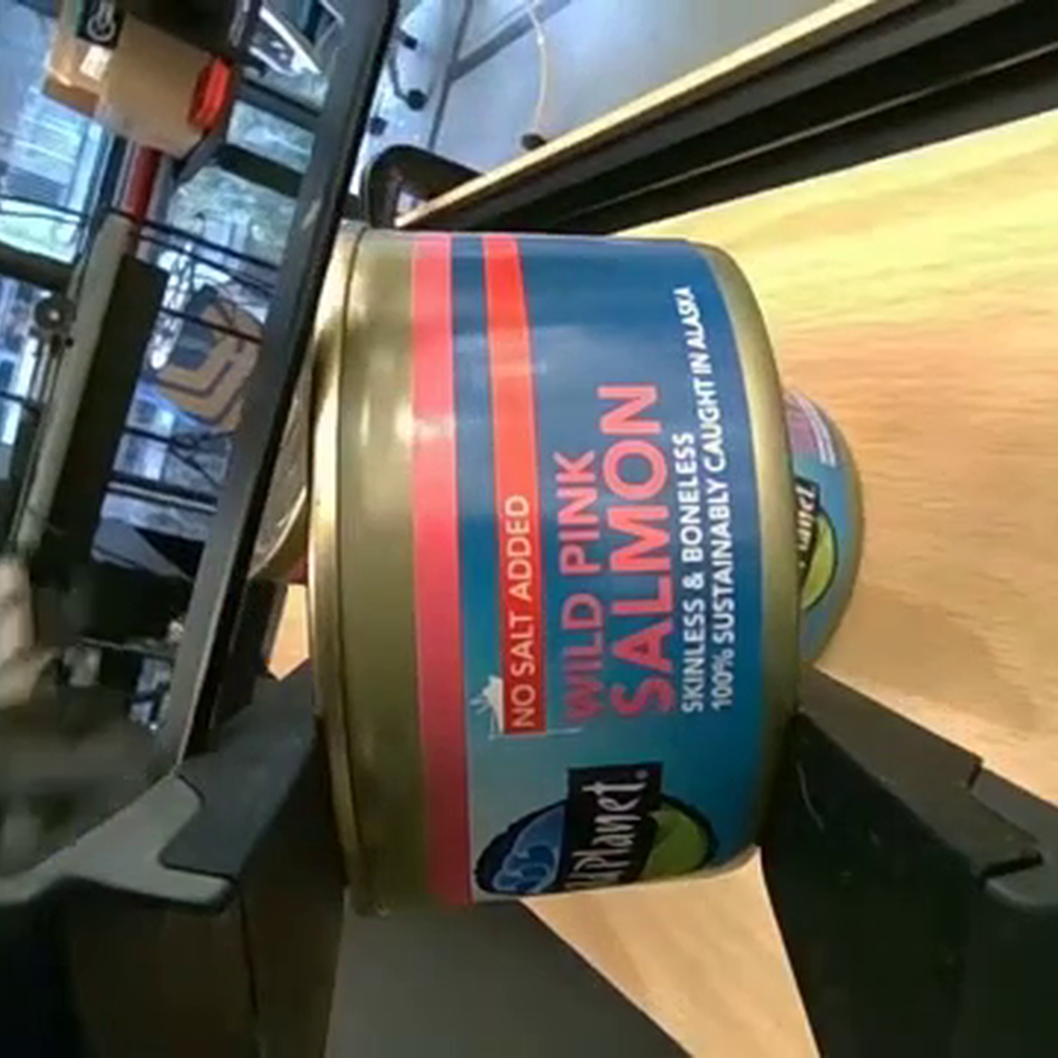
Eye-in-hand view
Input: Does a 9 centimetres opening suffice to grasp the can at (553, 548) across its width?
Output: yes
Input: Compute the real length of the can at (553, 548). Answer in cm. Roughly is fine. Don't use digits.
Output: seven centimetres
